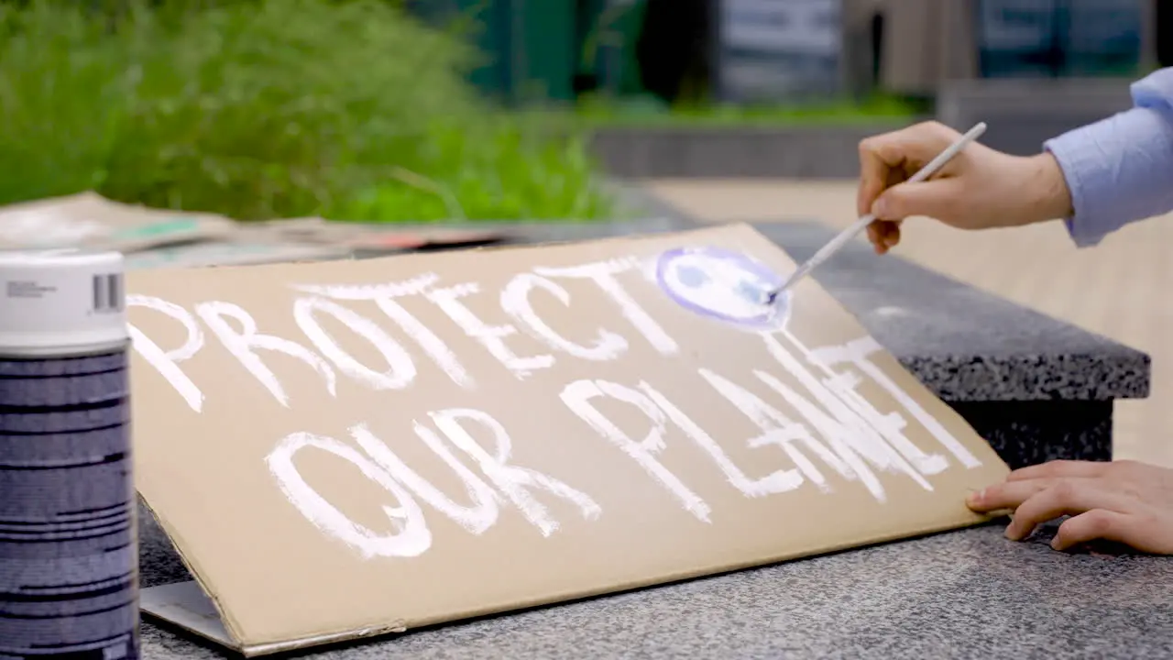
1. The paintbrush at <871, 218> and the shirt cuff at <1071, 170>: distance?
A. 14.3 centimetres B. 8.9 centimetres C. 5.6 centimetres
A. 14.3 centimetres
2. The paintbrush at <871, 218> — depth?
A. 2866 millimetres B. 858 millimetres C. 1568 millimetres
C. 1568 millimetres
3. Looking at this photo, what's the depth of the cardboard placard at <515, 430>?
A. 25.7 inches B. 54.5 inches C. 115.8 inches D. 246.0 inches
B. 54.5 inches
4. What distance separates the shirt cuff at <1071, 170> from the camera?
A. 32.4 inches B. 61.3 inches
B. 61.3 inches
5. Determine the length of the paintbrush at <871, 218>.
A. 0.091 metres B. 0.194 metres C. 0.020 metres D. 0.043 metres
B. 0.194 metres
